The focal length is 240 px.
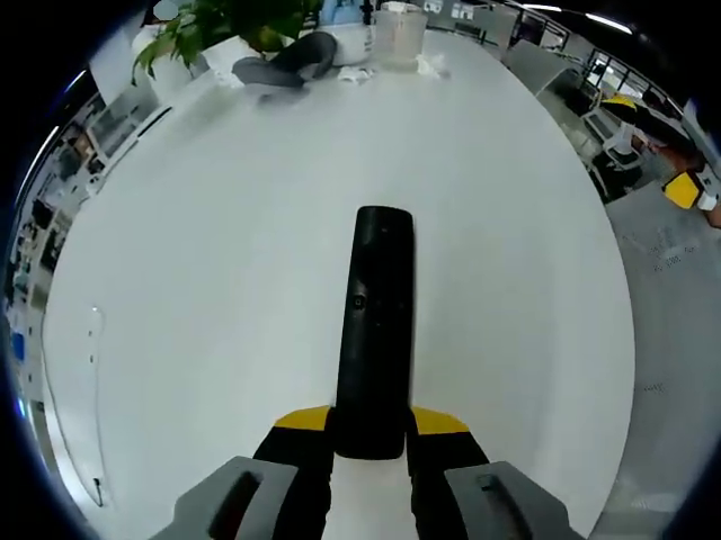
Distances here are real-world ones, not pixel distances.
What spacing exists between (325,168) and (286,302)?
11.9cm

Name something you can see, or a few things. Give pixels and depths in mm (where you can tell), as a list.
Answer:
- clear cup (398, 25)
- table (203, 282): 147 mm
- black remote (373, 326): 117 mm

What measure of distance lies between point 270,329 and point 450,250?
128mm

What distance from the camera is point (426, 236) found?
0.16 metres

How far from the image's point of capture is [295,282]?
147 mm

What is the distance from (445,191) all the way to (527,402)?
16.9 cm

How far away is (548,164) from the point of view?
200 millimetres

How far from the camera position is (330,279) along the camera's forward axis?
0.15 metres

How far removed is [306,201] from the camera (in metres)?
0.17

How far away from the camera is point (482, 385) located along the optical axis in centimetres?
12.7

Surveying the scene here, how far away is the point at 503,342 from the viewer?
0.14 meters

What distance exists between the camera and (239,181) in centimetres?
18.0

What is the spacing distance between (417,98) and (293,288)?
0.930 ft

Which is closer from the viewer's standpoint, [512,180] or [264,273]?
[264,273]

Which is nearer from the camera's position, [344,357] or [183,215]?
[344,357]

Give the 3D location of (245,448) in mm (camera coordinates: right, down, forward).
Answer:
(-82, 102, 111)

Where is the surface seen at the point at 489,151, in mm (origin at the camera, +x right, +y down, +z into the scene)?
(122, -145, 197)

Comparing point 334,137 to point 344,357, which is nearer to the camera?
point 344,357
